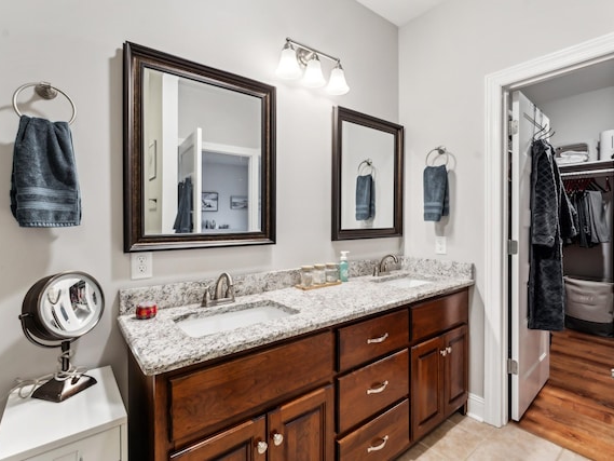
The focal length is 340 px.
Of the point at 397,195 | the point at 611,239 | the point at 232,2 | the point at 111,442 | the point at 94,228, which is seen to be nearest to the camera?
the point at 111,442

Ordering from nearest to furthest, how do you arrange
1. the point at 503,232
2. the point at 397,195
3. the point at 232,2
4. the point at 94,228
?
the point at 94,228 → the point at 232,2 → the point at 503,232 → the point at 397,195

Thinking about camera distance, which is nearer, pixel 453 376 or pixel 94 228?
pixel 94 228

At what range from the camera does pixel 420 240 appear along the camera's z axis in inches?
96.6

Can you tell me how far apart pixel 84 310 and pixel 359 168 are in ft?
5.66

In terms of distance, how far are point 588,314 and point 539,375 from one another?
168 cm

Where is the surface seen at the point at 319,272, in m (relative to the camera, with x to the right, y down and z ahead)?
(0.08, 0.25, 1.96)

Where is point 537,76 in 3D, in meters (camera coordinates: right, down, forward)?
(1.31, -0.87, 1.85)

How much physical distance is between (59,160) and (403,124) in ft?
7.07

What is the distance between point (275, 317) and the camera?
161 cm

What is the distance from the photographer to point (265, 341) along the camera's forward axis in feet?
3.81

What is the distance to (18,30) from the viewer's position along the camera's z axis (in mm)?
1237

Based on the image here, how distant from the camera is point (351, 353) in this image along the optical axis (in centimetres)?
144

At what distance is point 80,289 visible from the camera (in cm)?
123

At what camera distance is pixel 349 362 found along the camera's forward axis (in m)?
1.43

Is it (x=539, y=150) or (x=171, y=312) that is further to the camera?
(x=539, y=150)

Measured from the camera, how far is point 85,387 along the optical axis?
3.84 ft

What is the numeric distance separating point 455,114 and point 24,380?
2.57m

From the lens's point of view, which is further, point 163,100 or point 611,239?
point 611,239

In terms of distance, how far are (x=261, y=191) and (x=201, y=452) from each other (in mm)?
1174

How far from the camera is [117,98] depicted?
1.41 metres

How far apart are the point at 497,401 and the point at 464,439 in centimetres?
33

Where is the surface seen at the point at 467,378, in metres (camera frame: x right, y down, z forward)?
(1.05, 0.96, 2.15)
